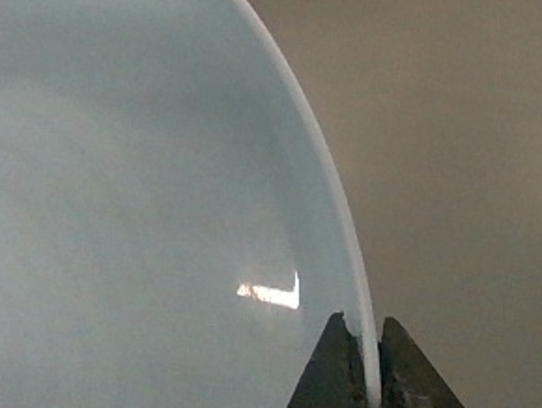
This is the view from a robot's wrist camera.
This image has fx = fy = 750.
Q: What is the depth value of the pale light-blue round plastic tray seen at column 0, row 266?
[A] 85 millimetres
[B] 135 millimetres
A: [B] 135 millimetres
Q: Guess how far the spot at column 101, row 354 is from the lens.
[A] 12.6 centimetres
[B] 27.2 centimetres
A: [A] 12.6 centimetres
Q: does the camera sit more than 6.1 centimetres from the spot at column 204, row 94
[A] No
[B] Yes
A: [B] Yes
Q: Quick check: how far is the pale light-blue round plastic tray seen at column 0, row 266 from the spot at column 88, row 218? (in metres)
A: 0.020 metres
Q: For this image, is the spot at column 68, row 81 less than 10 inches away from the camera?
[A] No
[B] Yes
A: [B] Yes
